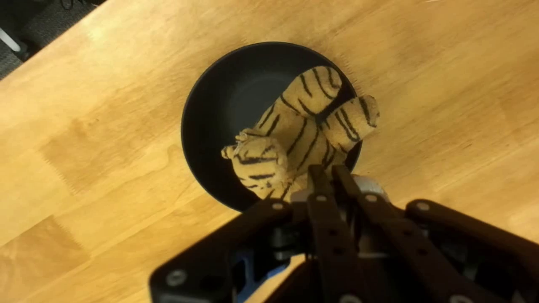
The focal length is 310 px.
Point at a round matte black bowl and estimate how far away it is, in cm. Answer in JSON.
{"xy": [244, 81], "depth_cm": 32.7}
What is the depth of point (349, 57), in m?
0.331
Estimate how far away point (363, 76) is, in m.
0.338
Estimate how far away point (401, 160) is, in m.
0.372
